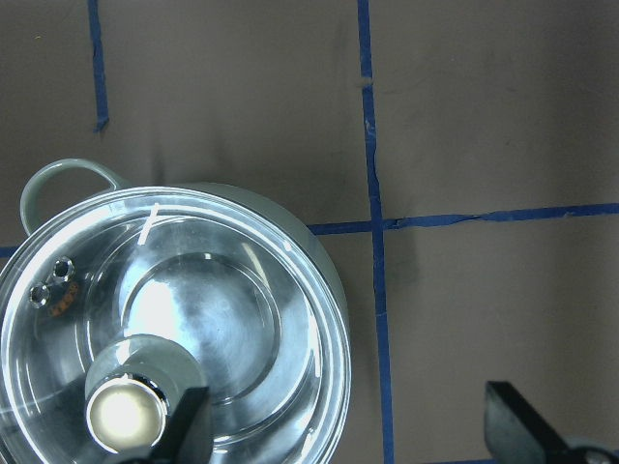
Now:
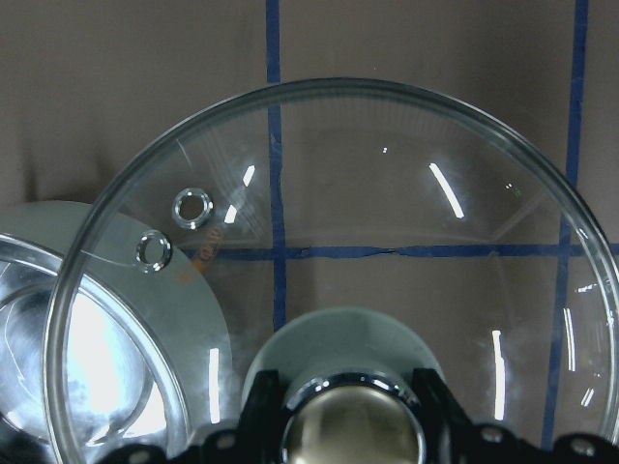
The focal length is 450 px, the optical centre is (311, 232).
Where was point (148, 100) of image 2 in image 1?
[260, 98]
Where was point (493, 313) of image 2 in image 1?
[572, 269]
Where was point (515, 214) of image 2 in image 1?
[585, 177]
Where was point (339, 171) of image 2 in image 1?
[427, 149]
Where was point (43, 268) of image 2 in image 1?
[219, 218]
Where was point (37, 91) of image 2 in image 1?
[165, 96]
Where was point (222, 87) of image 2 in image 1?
[323, 83]
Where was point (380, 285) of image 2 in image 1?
[468, 249]
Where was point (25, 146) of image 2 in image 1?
[155, 143]
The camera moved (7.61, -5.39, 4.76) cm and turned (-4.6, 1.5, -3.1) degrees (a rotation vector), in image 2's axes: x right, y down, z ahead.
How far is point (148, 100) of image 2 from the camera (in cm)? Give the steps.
Match in image 1: (260, 98)
Lens distortion: small
With the camera's turn undone = (260, 98) rotated by (4.6, -1.5, 3.1) degrees = (255, 54)
Parallax in x = 255 - 148 = 107 px
Pixels from centre = 255 - 311 = -56 px
Depth = (focal length * move right - pixels from centre * move ahead) / parallax = (450 * 7.61 - (-56) * 4.76) / 107 = (3424.5 - (-266.56)) / 107 = 3691.06 / 107 = 34.5 cm
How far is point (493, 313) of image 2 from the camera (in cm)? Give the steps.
Match in image 1: (572, 269)
Lens distortion: small
With the camera's turn undone = (572, 269) rotated by (4.6, -1.5, 3.1) degrees = (554, 246)
Parallax in y = 246 - 313 = -67 px
Pixels from centre = 246 - 232 = 14 px
Depth = (focal length * move down - pixels from centre * move ahead) / parallax = (450 * (-5.39) - 14 * 4.76) / (-67) = (-2425.5 - 66.64) / (-67) = -2492.14 / (-67) = 37.2 cm
